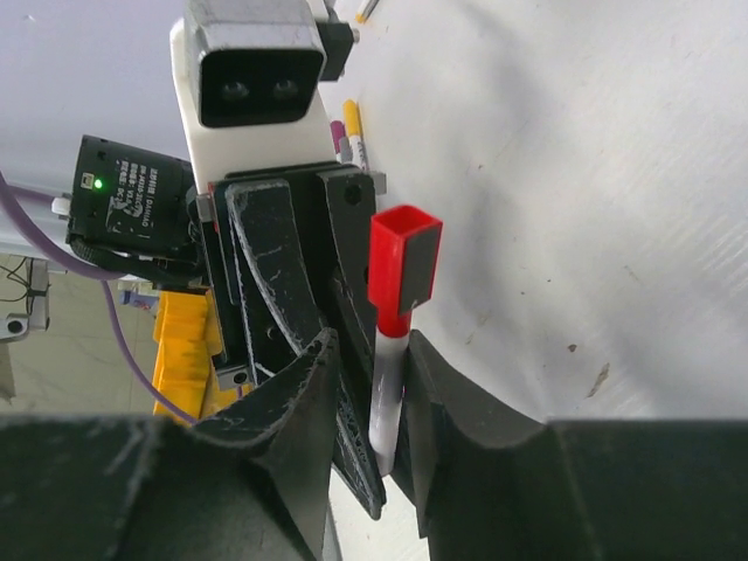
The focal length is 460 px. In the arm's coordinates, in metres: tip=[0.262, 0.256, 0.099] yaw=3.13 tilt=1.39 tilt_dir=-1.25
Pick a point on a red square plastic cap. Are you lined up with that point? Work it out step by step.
Red square plastic cap: pixel (406, 234)
Where the gripper would land if lowered vertically: (545, 357)
Offset right in the picture ≈ 0.049 m (measured parallel to the ground, though from here the point appears left of the landing spot)
Offset up in the picture ≈ 0.014 m
Picture right, in the arm's axes = (cos(yaw), sin(yaw)) = (cos(3.13), sin(3.13)) = (-1.000, 0.012)
Picture up, in the arm's axes = (-sin(yaw), cos(yaw)) = (-0.012, -1.000)
Move = offset right × picture right + offset up × picture up = 0.049 × (-1.000, 0.012) + 0.014 × (-0.012, -1.000) = (-0.049, -0.013) m
Target = tip + move = (0.262, 0.256) + (-0.049, -0.013) = (0.213, 0.243) m
Distance to move = √((-0.049)² + (-0.013)²) = 0.051 m
Lined up (within 0.02 m)? 0.051 ≥ 0.02, so no
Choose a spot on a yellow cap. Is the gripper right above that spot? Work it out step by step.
Yellow cap: pixel (352, 117)
Where the gripper would land if lowered vertically: (545, 357)
Offset right in the picture ≈ -0.160 m
Offset up in the picture ≈ 0.221 m
Picture right, in the arm's axes = (cos(yaw), sin(yaw)) = (cos(3.13), sin(3.13)) = (-1.000, 0.012)
Picture up, in the arm's axes = (-sin(yaw), cos(yaw)) = (-0.012, -1.000)
Move = offset right × picture right + offset up × picture up = -0.160 × (-1.000, 0.012) + 0.221 × (-0.012, -1.000) = (0.157, -0.223) m
Target = tip + move = (0.262, 0.256) + (0.157, -0.223) = (0.419, 0.033) m
Distance to move = √(0.157² + (-0.223)²) = 0.273 m
Lined up (within 0.02 m)? 0.273 ≥ 0.02, so no
